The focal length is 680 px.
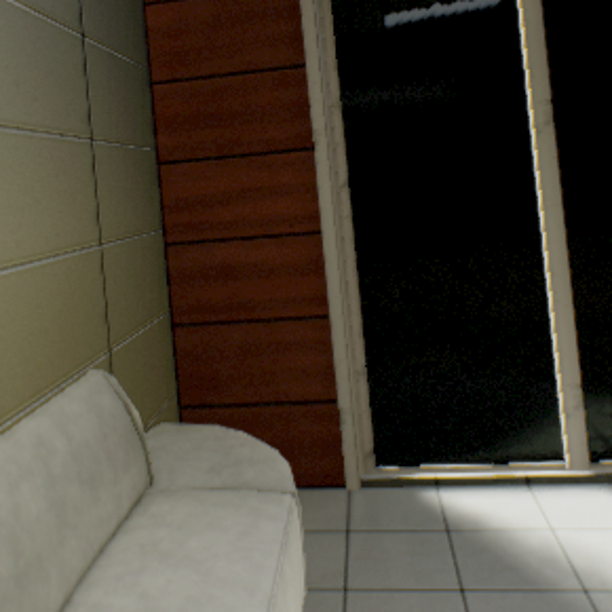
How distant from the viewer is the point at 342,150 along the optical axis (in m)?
4.09

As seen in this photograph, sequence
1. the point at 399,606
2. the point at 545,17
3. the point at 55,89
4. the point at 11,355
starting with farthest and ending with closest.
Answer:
the point at 545,17 > the point at 399,606 > the point at 55,89 > the point at 11,355

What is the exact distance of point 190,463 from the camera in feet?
10.3

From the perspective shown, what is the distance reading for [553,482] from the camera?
4.21 metres

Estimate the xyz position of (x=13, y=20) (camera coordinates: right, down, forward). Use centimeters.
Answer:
(-111, -108, 231)

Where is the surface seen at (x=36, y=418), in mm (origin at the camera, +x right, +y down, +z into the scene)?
(-920, 358, 2340)

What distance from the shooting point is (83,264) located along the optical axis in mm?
2931

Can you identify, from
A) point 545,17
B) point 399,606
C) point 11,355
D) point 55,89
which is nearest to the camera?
point 11,355

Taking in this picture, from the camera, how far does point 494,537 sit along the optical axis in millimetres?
3695

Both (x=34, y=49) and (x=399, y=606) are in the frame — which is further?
(x=399, y=606)

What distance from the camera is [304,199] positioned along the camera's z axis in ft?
13.2

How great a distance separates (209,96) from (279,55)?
19.3 inches

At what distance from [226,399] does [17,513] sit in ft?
7.50

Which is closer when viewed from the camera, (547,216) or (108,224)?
(108,224)

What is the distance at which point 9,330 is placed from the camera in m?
2.32

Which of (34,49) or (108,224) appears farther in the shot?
(108,224)

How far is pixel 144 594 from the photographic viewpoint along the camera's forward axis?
218cm

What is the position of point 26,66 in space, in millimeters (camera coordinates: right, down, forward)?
(-1091, -931, 2411)

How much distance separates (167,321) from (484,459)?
206 cm

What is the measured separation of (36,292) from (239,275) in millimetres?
1734

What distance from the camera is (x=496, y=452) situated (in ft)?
14.4

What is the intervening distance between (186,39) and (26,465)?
2.73m

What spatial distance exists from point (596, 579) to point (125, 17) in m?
3.56
